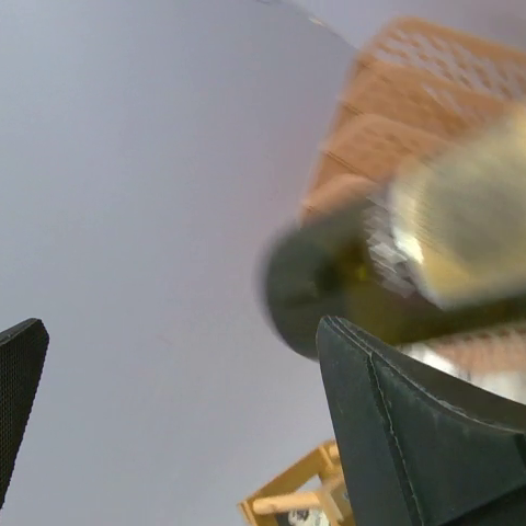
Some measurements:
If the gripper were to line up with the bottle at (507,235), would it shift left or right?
right
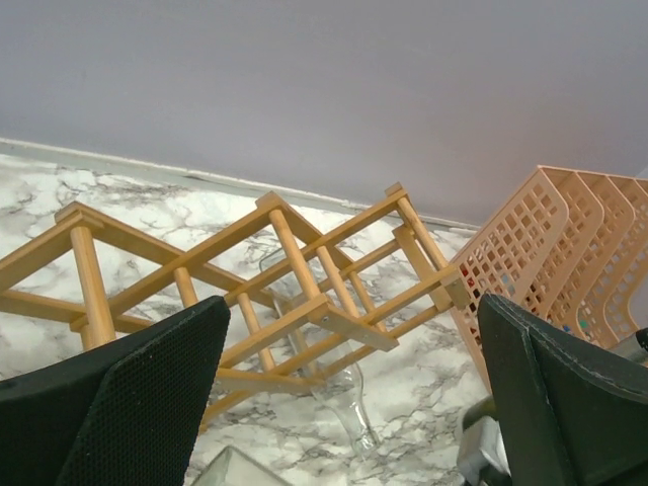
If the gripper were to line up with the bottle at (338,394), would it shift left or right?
left
